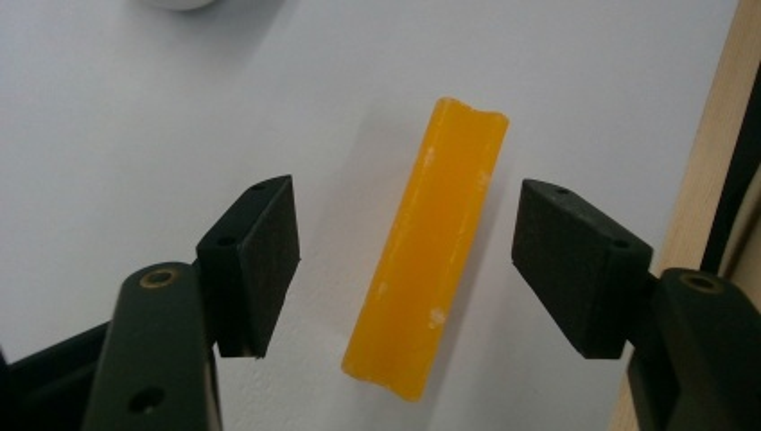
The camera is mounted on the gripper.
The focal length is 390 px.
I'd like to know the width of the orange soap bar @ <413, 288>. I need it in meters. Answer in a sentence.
The true width of the orange soap bar @ <413, 288> is 0.027 m.

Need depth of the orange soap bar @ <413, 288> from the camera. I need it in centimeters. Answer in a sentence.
In this image, the depth of the orange soap bar @ <413, 288> is roughly 12.9 cm.

